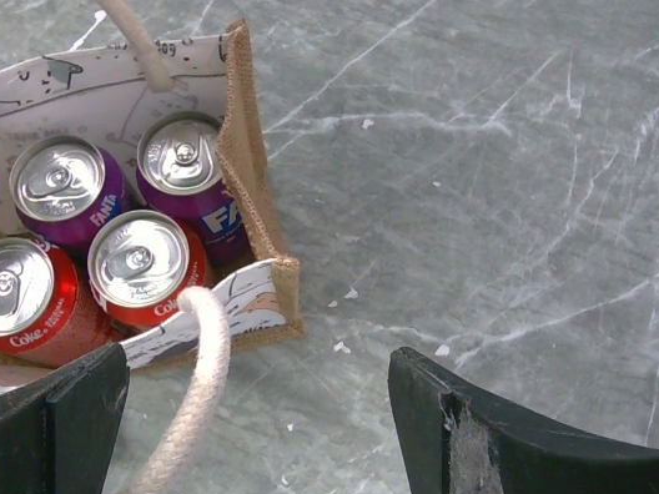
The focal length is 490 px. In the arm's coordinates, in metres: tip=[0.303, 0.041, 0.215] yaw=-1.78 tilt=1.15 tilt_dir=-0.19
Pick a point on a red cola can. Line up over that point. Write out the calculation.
Red cola can: pixel (24, 300)
Spot straight below the gripper: (282, 397)
Offset right in the image ≈ -0.131 m
Offset up in the image ≈ 0.041 m
Image right, in the arm's axes = (cos(yaw), sin(yaw)) = (cos(-1.78), sin(-1.78)) = (-0.208, -0.978)
Image up, in the arm's axes = (-sin(yaw), cos(yaw)) = (0.978, -0.208)
Move = offset right × image right + offset up × image up = -0.131 × (-0.208, -0.978) + 0.041 × (0.978, -0.208) = (0.067, 0.120) m
New position = tip + move = (0.303, 0.041) + (0.067, 0.120) = (0.370, 0.161) m
Length of the move = √(0.067² + 0.120²) = 0.137 m
Lined up before moving (within 0.02 m)? 0.137 ≥ 0.02, so no
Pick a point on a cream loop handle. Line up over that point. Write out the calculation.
Cream loop handle: pixel (180, 443)
Spot straight below the gripper: (282, 397)
Offset right in the image ≈ -0.023 m
Offset up in the image ≈ -0.027 m
Image right, in the arm's axes = (cos(yaw), sin(yaw)) = (cos(-1.78), sin(-1.78)) = (-0.208, -0.978)
Image up, in the arm's axes = (-sin(yaw), cos(yaw)) = (0.978, -0.208)
Move = offset right × image right + offset up × image up = -0.023 × (-0.208, -0.978) + (-0.027) × (0.978, -0.208) = (-0.022, 0.028) m
New position = tip + move = (0.303, 0.041) + (-0.022, 0.028) = (0.281, 0.069) m
Length of the move = √((-0.022)² + 0.028²) = 0.036 m
Lined up before moving (within 0.02 m)? 0.036 ≥ 0.02, so no
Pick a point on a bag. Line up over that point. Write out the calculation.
Bag: pixel (46, 96)
Spot straight below the gripper: (282, 397)
Offset right in the image ≈ -0.121 m
Offset up in the image ≈ 0.146 m
Image right, in the arm's axes = (cos(yaw), sin(yaw)) = (cos(-1.78), sin(-1.78)) = (-0.208, -0.978)
Image up, in the arm's axes = (-sin(yaw), cos(yaw)) = (0.978, -0.208)
Move = offset right × image right + offset up × image up = -0.121 × (-0.208, -0.978) + 0.146 × (0.978, -0.208) = (0.168, 0.088) m
New position = tip + move = (0.303, 0.041) + (0.168, 0.088) = (0.471, 0.129) m
Length of the move = √(0.168² + 0.088²) = 0.190 m
Lined up before moving (within 0.02 m)? 0.190 ≥ 0.02, so no
